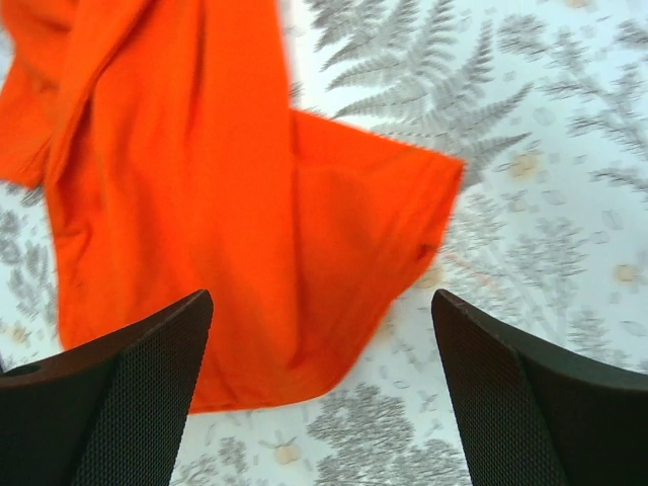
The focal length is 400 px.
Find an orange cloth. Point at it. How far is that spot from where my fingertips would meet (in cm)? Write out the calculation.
Where the fingertips would meet: pixel (320, 298), depth ≈ 14.9 cm
Orange cloth: pixel (152, 120), depth ≈ 22.9 cm
Ahead = object depth − fingertip depth = 22.9 − 14.9 = 8.0 cm
Right of the fingertips ≈ -9.8 cm
Down from the fingertips ≈ -9.2 cm
Distance = √(ahead² + right² + down²) = √(8.0² + (-9.8)² + (-9.2)²) = 15.6 cm
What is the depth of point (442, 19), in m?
0.227
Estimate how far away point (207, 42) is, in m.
0.222
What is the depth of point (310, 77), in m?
0.239
